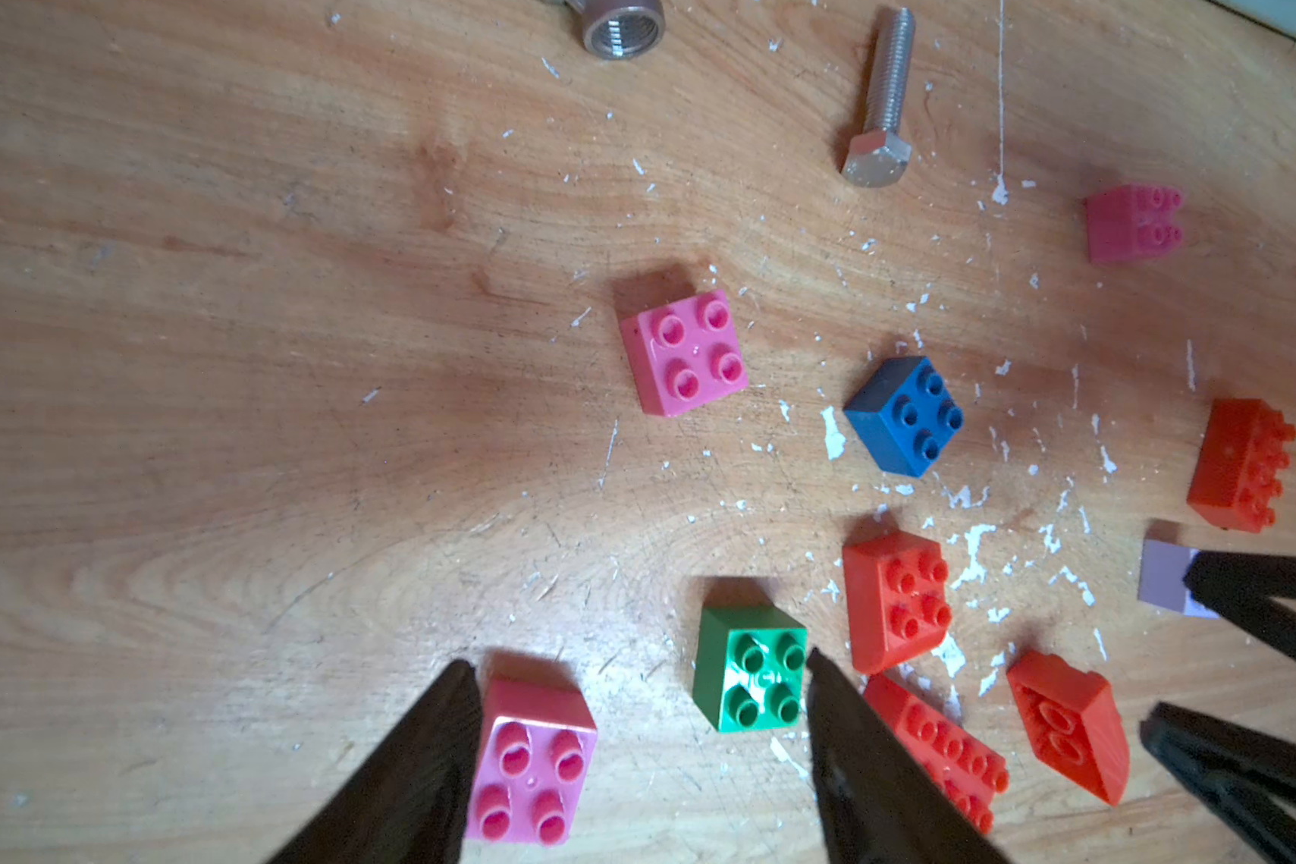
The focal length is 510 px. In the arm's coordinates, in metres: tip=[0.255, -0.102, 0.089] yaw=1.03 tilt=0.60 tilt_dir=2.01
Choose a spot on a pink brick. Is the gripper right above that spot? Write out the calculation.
Pink brick: pixel (684, 350)
Spot straight below the gripper: (551, 567)
Gap right in the image ≈ 0.037 m
Gap up in the image ≈ 0.064 m
Image right, in the arm's axes = (cos(yaw), sin(yaw)) = (cos(1.03), sin(1.03)) = (0.515, 0.857)
Image up, in the arm's axes = (-sin(yaw), cos(yaw)) = (-0.857, 0.515)
Move = gap right * image right + gap up * image up = 0.037 * (0.515, 0.857) + 0.064 * (-0.857, 0.515) = (-0.036, 0.065) m
Goal = tip + move = (0.255, -0.102) + (-0.036, 0.065) = (0.219, -0.037) m
Length of the move = sqrt((-0.036)^2 + 0.065^2) = 0.074 m
Lined up (within 0.02 m)? 0.074 >= 0.02, so no
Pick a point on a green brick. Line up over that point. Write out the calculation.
Green brick: pixel (750, 641)
Spot straight below the gripper: (551, 567)
Gap right in the image ≈ 0.061 m
Gap up in the image ≈ -0.023 m
Image right, in the arm's axes = (cos(yaw), sin(yaw)) = (cos(1.03), sin(1.03)) = (0.515, 0.857)
Image up, in the arm's axes = (-sin(yaw), cos(yaw)) = (-0.857, 0.515)
Move = gap right * image right + gap up * image up = 0.061 * (0.515, 0.857) + (-0.023) * (-0.857, 0.515) = (0.051, 0.040) m
Goal = tip + move = (0.255, -0.102) + (0.051, 0.040) = (0.306, -0.062) m
Length of the move = sqrt(0.051^2 + 0.040^2) = 0.065 m
Lined up before moving (within 0.02 m)? 0.065 >= 0.02, so no
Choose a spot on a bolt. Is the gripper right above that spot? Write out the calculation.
Bolt: pixel (877, 160)
Spot straight below the gripper: (551, 567)
Gap right in the image ≈ 0.117 m
Gap up in the image ≈ 0.133 m
Image right, in the arm's axes = (cos(yaw), sin(yaw)) = (cos(1.03), sin(1.03)) = (0.515, 0.857)
Image up, in the arm's axes = (-sin(yaw), cos(yaw)) = (-0.857, 0.515)
Move = gap right * image right + gap up * image up = 0.117 * (0.515, 0.857) + 0.133 * (-0.857, 0.515) = (-0.054, 0.169) m
Goal = tip + move = (0.255, -0.102) + (-0.054, 0.169) = (0.201, 0.067) m
Length of the move = sqrt((-0.054)^2 + 0.169^2) = 0.177 m
Lined up (within 0.02 m)? 0.177 >= 0.02, so no
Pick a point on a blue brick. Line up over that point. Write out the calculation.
Blue brick: pixel (907, 416)
Spot straight below the gripper: (551, 567)
Gap right in the image ≈ 0.131 m
Gap up in the image ≈ 0.044 m
Image right, in the arm's axes = (cos(yaw), sin(yaw)) = (cos(1.03), sin(1.03)) = (0.515, 0.857)
Image up, in the arm's axes = (-sin(yaw), cos(yaw)) = (-0.857, 0.515)
Move = gap right * image right + gap up * image up = 0.131 * (0.515, 0.857) + 0.044 * (-0.857, 0.515) = (0.030, 0.135) m
Goal = tip + move = (0.255, -0.102) + (0.030, 0.135) = (0.285, 0.033) m
Length of the move = sqrt(0.030^2 + 0.135^2) = 0.138 m
Lined up before moving (within 0.02 m)? 0.138 >= 0.02, so no
